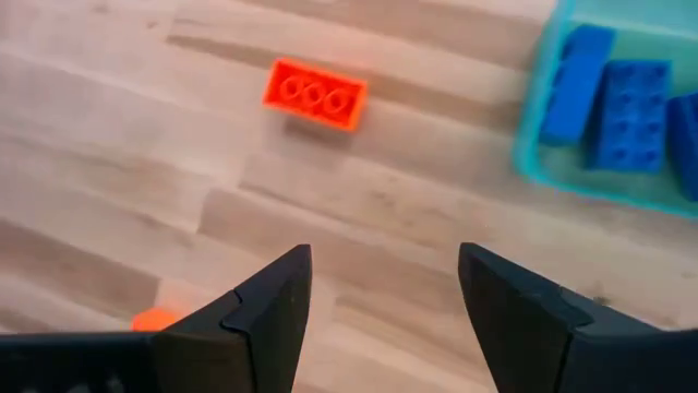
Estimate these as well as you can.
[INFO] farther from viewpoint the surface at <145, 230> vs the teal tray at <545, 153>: the surface at <145, 230>
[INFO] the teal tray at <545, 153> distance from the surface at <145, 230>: 0.306 m
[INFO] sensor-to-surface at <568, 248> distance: 0.237 m
